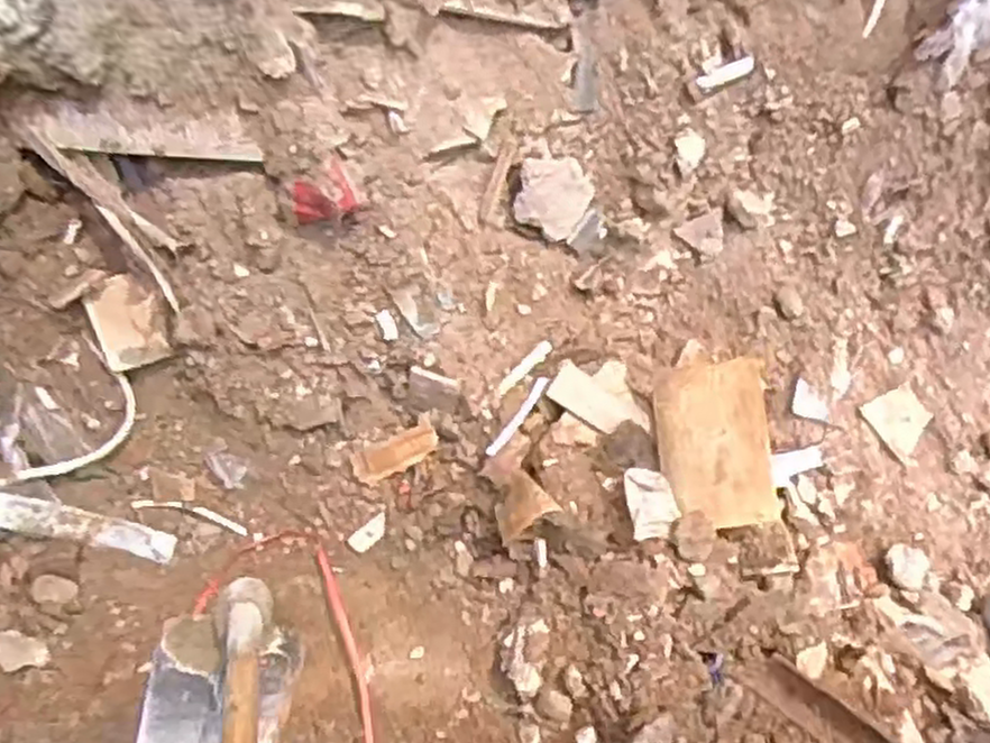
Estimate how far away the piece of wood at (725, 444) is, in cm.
104.9
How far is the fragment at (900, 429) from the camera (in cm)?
110.8
